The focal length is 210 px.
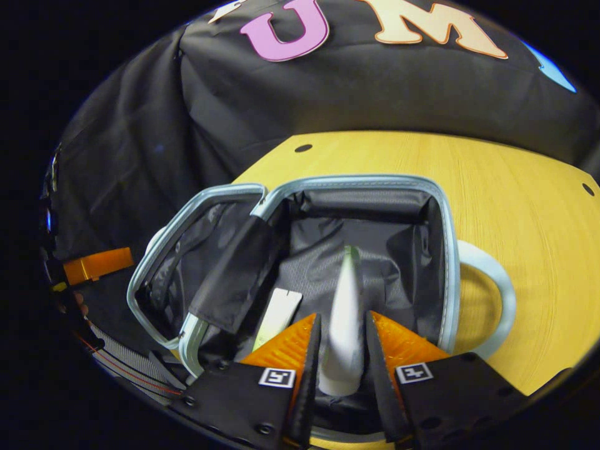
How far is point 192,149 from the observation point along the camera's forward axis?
748 millimetres

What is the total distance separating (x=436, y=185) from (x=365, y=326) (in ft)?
0.669

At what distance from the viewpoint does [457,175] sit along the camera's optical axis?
0.971 feet

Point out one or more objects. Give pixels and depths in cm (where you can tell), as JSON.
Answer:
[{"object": "open suitcase", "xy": [448, 250], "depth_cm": 14.7}, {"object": "yellow table", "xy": [539, 206]}, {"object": "white tube", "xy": [344, 312], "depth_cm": 12.1}]

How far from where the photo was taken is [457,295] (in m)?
0.115

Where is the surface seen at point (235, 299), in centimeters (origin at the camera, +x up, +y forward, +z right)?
(-10.3, 22.8, -8.5)

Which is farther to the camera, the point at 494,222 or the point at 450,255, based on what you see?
the point at 494,222

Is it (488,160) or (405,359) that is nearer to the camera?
(405,359)

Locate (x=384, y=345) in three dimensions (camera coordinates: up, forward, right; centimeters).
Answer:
(-7.5, 8.2, 4.2)

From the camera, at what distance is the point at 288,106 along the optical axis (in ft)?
1.776

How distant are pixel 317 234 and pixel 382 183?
0.448 feet

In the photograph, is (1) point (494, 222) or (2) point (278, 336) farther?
(1) point (494, 222)

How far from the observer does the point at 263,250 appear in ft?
0.915

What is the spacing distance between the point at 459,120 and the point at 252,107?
0.659 meters

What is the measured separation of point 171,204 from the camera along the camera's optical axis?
2.471ft

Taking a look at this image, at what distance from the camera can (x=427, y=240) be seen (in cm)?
21.6

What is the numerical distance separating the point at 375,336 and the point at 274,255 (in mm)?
216

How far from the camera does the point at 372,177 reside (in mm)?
254
